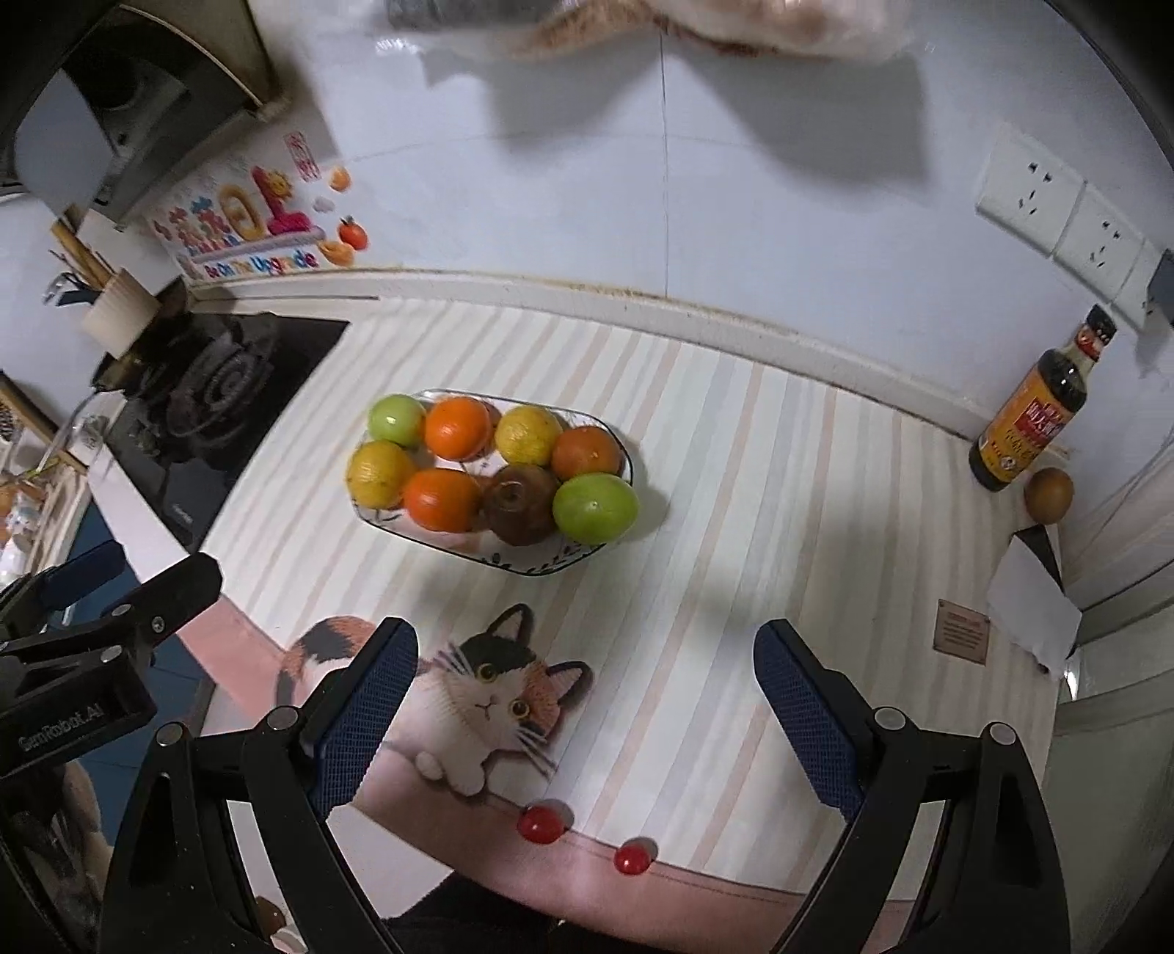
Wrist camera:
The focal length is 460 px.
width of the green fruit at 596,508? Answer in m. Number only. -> 0.060
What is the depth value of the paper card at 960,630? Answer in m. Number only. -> 0.297
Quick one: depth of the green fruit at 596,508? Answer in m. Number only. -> 0.313
